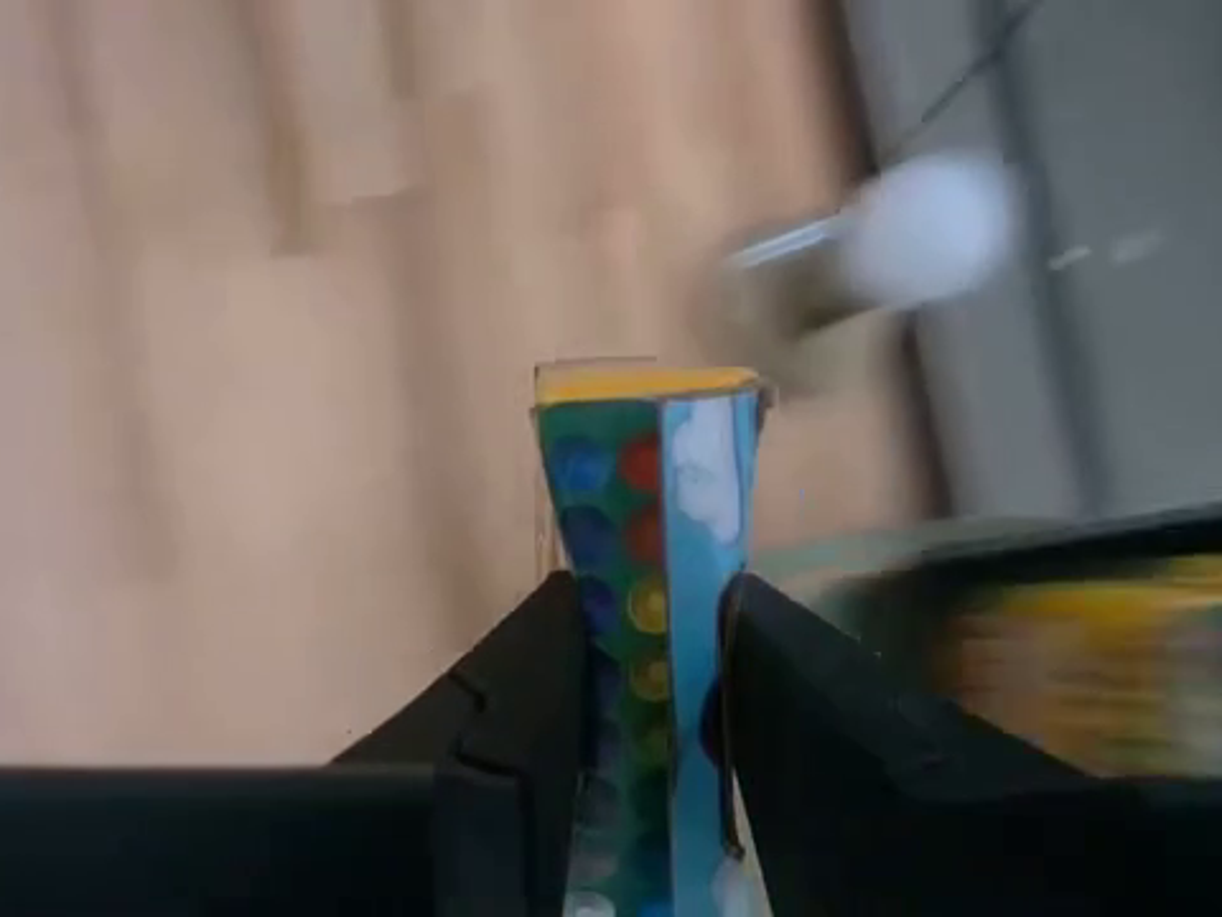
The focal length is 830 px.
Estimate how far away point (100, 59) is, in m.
0.37
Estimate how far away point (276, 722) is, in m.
0.36
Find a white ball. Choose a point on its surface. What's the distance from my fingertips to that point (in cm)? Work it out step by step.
Where the fingertips would meet: at (668, 603), depth: about 10.9 cm
White ball: at (927, 240), depth: about 32.0 cm
Forward = object depth - fingertip depth = 32.0 - 10.9 = 21.1 cm
Right of the fingertips: about 12.2 cm
Down from the fingertips: about -10.5 cm
Total distance = sqrt(forward^2 + right^2 + down^2) = sqrt(21.1^2 + 12.2^2 + (-10.5)^2) = 26.5 cm
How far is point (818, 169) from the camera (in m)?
0.46
